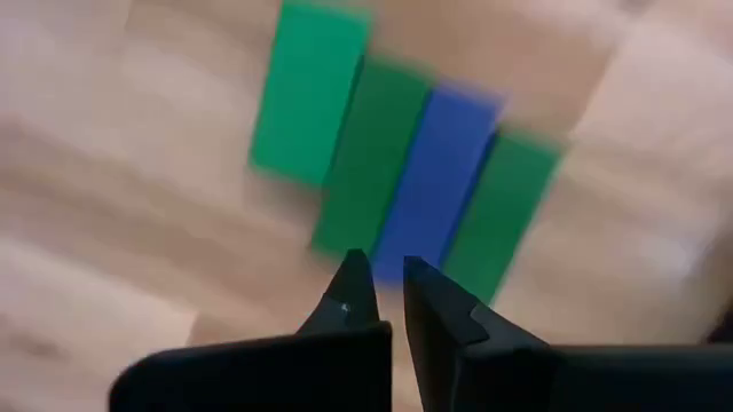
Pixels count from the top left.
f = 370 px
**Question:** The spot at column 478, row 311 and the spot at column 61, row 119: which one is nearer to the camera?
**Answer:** The spot at column 478, row 311.

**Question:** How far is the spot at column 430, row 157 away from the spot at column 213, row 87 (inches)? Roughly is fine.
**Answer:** They're about 3 inches apart.

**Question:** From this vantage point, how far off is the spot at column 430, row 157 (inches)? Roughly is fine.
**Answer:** 5 inches or so.

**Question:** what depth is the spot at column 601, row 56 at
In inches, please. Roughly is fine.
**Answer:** The spot at column 601, row 56 sits about 5 inches away.

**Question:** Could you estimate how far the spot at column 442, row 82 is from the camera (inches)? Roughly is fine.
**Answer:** Roughly 5 inches from the viewpoint.

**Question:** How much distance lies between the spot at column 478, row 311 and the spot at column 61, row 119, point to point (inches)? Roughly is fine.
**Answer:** Somewhere around 7 inches.

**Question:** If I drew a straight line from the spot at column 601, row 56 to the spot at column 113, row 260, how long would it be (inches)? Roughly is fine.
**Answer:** About 8 inches, straight-line.

